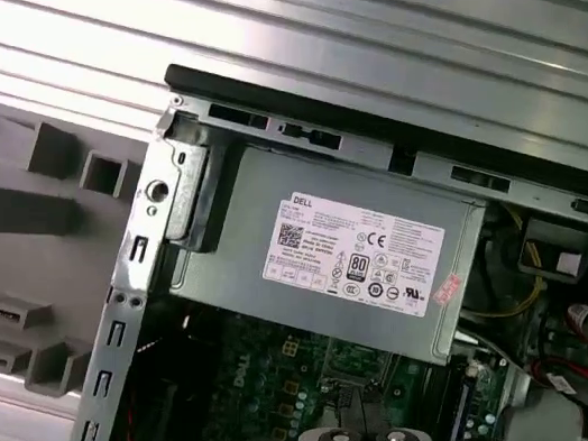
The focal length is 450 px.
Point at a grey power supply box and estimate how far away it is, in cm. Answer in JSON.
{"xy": [352, 254], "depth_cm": 21.3}
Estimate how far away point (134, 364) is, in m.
0.204
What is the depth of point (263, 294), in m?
0.213
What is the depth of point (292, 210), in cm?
21.4
